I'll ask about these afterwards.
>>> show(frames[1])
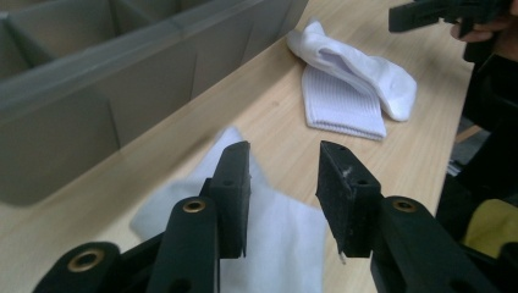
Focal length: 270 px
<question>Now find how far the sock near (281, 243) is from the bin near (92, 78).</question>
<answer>approximately 12.7 cm</answer>
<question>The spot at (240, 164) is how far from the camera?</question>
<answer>approximately 8.7 cm</answer>
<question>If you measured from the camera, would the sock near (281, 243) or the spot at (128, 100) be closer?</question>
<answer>the spot at (128, 100)</answer>
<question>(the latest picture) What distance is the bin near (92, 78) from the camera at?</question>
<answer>approximately 9.5 cm</answer>
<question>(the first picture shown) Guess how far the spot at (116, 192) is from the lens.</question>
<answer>approximately 14.9 cm</answer>
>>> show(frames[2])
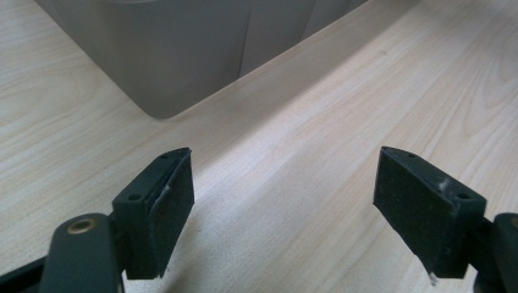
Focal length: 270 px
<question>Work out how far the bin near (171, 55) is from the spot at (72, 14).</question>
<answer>approximately 5.3 cm</answer>
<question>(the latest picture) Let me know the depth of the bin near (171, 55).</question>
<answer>approximately 10.7 cm</answer>
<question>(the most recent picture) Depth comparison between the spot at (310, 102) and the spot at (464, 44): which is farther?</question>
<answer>the spot at (464, 44)</answer>
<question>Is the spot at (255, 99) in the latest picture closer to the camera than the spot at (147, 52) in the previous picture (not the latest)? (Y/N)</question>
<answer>N</answer>
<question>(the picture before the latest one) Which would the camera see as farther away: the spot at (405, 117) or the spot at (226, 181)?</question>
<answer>the spot at (405, 117)</answer>
